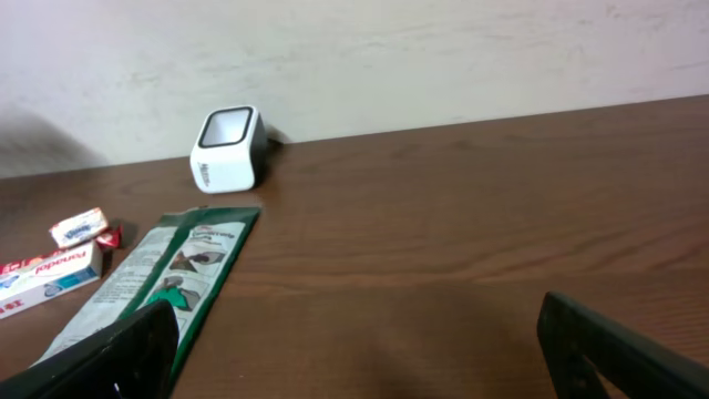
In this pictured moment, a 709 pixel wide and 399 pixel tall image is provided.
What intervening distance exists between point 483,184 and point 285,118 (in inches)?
13.52

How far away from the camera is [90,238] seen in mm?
421

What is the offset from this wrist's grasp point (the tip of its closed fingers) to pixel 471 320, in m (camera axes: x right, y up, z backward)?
(0.093, -0.060, -0.182)

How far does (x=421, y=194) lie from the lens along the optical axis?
0.434 m

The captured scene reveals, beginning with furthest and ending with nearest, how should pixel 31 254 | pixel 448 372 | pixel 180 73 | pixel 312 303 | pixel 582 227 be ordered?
pixel 180 73 > pixel 31 254 > pixel 582 227 > pixel 312 303 > pixel 448 372

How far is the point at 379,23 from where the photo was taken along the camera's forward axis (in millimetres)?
521

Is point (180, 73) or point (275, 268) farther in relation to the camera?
point (180, 73)

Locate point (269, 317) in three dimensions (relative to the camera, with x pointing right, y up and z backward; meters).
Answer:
(-0.071, -0.103, -0.310)

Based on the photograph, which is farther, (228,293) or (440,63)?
(440,63)

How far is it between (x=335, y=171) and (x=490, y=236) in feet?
0.798

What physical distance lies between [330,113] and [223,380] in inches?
17.18

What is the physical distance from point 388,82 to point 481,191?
0.244 m

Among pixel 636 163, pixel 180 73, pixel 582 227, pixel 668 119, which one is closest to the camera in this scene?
pixel 582 227

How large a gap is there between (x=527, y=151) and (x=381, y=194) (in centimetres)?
21.1

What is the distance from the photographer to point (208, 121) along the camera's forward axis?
1.766ft

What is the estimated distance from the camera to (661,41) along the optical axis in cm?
50.7

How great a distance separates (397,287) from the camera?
317 millimetres

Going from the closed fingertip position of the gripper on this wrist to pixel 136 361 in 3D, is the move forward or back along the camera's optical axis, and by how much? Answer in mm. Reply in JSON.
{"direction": "back", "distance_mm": 17}

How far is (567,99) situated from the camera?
558 millimetres

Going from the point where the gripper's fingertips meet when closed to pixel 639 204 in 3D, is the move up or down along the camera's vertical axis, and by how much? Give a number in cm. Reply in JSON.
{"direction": "up", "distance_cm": 2.8}

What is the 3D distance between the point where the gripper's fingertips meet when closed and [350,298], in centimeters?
22.6

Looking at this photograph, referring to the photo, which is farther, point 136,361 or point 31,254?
point 31,254

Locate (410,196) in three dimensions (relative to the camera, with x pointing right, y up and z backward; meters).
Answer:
(0.071, 0.001, -0.433)

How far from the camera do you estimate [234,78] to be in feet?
1.894

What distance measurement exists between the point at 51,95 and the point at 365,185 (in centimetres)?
57.6

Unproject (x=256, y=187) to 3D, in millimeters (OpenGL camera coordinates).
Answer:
(-135, 14, -513)

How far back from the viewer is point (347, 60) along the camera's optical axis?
1.807ft
